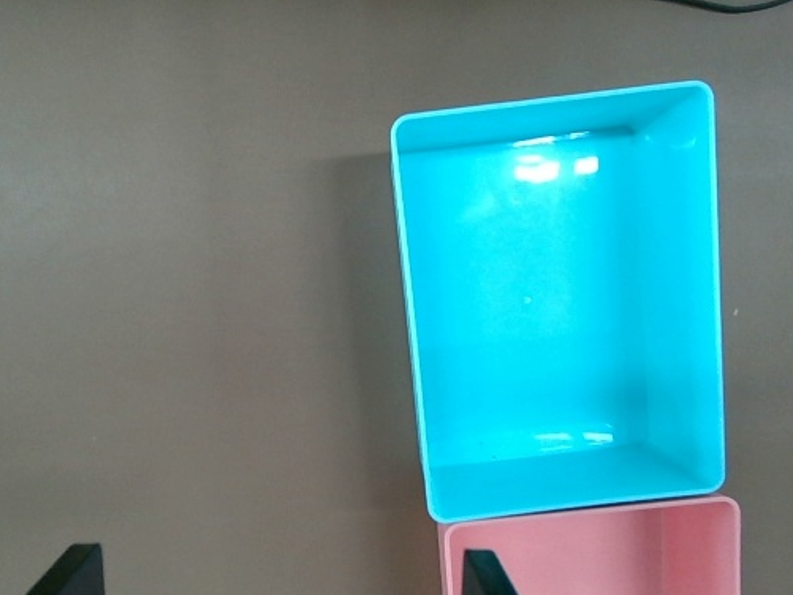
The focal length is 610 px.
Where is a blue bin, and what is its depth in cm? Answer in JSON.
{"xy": [557, 217], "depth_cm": 55.8}
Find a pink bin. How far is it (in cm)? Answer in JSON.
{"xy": [643, 575], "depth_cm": 60.1}
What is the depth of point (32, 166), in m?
0.554
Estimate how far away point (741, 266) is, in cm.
56.2
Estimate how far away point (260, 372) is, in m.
0.577
